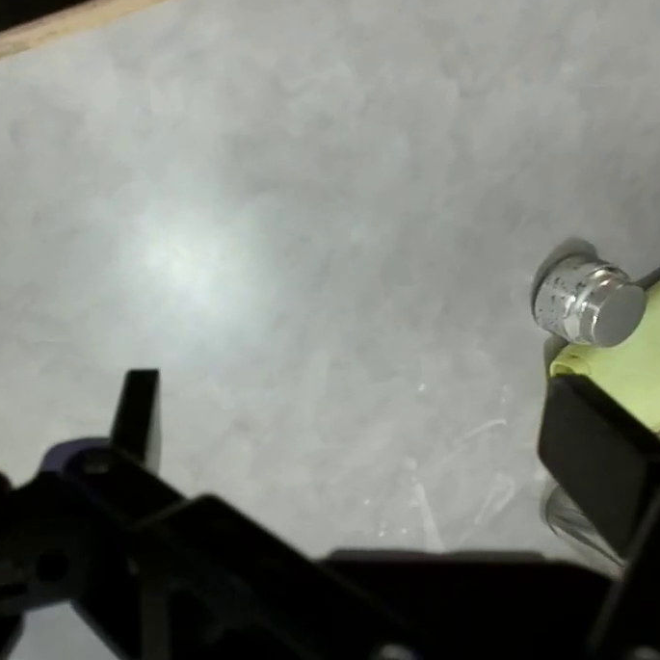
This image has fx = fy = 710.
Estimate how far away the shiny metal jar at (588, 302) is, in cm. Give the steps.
Physical size ≈ 7.9 cm
Endpoints: (569, 341), (608, 263)
Size in the image = √((608 - 569)² + (341 - 263)²) = 87 px
Depth = focal length × physical size / size in the image = 710 × 7.9 / 87 = 64.5 cm
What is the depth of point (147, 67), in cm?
45.2
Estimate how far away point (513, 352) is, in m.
0.691
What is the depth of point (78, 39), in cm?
42.9
